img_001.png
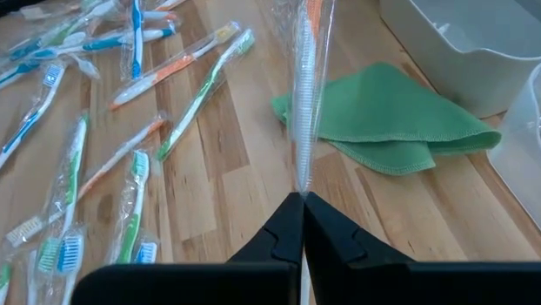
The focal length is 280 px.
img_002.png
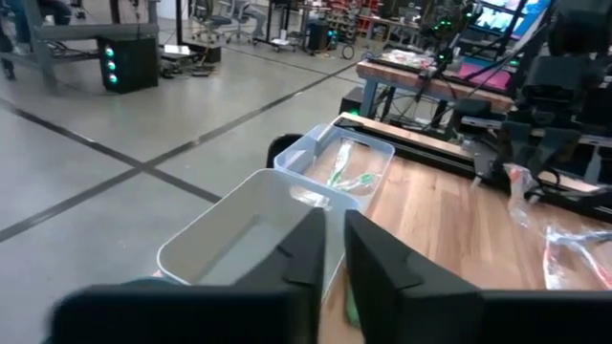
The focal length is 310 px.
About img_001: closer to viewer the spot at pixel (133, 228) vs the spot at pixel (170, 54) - The spot at pixel (133, 228)
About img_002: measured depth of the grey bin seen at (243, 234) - 38.7 cm
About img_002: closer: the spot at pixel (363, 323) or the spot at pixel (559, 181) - The spot at pixel (363, 323)
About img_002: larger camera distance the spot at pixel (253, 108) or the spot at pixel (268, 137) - The spot at pixel (253, 108)
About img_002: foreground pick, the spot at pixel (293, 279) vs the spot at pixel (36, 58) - The spot at pixel (293, 279)
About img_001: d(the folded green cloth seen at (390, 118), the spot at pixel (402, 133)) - 1.9 cm
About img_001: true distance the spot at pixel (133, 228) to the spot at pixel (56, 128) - 19.2 cm
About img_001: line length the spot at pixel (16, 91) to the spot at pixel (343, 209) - 46.5 cm
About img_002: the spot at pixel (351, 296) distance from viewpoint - 33.2 cm
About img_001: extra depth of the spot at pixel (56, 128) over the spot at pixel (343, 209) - 11.5 cm
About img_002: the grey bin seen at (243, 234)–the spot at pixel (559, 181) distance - 63.7 cm
